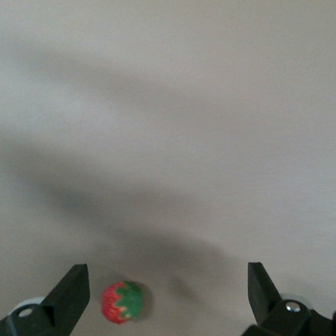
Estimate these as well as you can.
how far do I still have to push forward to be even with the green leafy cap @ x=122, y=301 0.046 meters
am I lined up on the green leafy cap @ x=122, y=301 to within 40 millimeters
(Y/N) N
